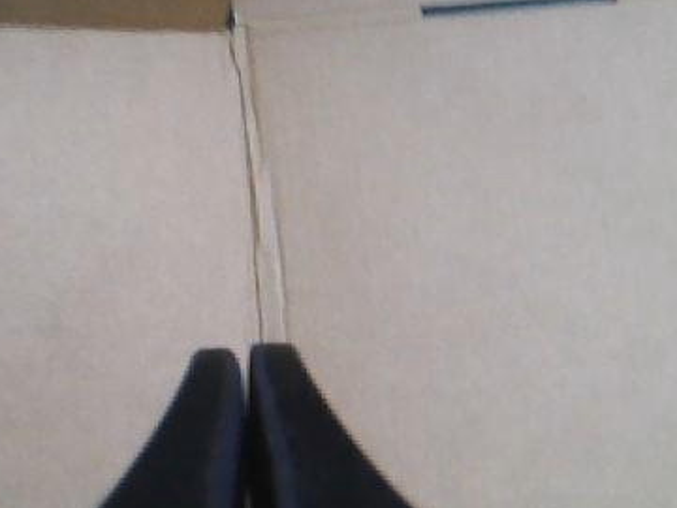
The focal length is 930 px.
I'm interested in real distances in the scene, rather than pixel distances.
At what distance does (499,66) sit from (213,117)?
0.095 metres

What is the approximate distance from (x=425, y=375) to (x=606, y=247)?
6.9 centimetres

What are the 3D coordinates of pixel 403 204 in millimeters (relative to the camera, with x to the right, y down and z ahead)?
(21, -16, 304)

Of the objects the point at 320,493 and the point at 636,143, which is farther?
the point at 636,143

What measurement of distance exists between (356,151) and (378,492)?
22.6 cm

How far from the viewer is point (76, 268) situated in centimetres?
29.3

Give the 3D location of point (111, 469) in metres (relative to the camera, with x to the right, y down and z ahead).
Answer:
(-0.071, 0.067, 0.292)

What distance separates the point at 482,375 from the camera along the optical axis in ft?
0.991

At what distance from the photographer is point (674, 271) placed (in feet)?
1.000

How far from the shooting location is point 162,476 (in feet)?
0.283

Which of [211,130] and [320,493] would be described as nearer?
[320,493]

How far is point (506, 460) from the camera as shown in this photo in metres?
0.301

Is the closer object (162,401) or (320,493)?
(320,493)

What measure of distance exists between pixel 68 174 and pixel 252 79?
0.223 ft

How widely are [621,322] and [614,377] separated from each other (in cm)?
1.7

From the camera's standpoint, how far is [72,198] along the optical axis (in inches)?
11.54

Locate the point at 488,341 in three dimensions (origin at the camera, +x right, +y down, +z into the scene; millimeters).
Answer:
(46, 27, 303)

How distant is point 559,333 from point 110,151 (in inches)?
6.04

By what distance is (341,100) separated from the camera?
0.305 m

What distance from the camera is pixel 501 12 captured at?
1.011ft

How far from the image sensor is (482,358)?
302 millimetres
